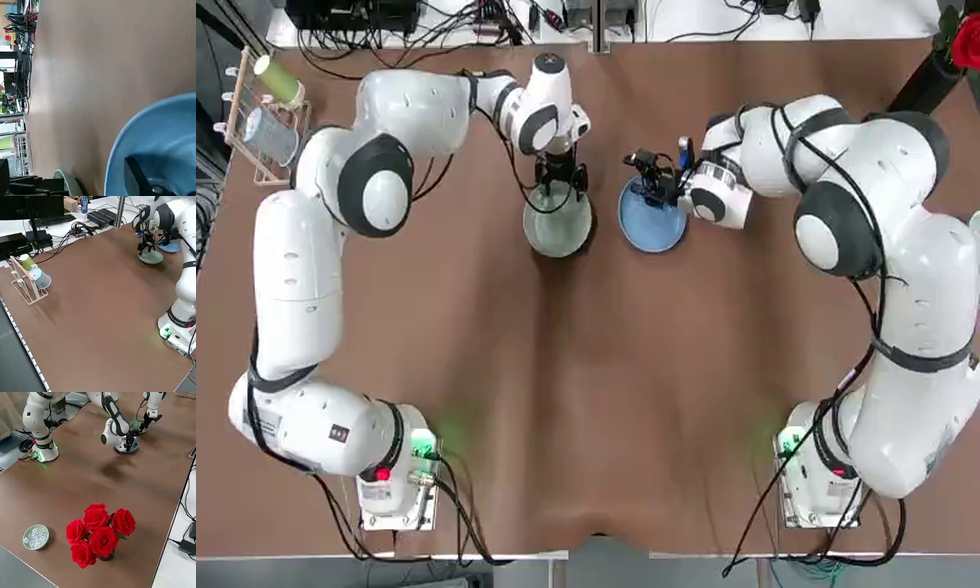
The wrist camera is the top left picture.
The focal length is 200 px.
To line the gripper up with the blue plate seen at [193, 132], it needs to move 7 centimeters right.
